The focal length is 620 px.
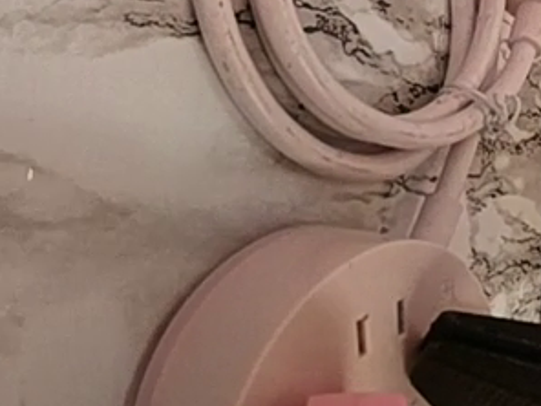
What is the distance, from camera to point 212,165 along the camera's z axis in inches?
4.96

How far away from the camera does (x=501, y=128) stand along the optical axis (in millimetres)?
199

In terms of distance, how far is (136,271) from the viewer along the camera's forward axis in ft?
0.38

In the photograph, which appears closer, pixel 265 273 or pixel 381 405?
pixel 381 405

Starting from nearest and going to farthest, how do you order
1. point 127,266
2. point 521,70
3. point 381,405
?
point 381,405 < point 127,266 < point 521,70

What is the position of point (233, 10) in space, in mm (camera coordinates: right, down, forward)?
(-8, -39, 121)

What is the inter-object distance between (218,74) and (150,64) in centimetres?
1.5

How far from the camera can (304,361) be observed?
0.348 ft

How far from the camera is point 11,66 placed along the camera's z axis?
98 mm

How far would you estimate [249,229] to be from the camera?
13.4 centimetres

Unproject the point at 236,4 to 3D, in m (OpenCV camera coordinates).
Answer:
(-0.008, -0.040, 0.122)

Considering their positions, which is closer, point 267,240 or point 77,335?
point 77,335

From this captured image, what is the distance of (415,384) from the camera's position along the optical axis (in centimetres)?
12.4

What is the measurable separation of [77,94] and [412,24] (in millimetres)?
96

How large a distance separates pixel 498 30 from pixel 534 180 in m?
0.08

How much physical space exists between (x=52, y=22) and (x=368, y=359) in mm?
86

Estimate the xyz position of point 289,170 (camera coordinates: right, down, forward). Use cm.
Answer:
(0.4, -0.7, 14.0)

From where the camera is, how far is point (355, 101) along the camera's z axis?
0.13 m

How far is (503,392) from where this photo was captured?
0.11 m

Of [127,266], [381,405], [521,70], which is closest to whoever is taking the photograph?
[381,405]

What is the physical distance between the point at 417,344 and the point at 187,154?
62 mm

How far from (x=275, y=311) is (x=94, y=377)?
1.49 inches
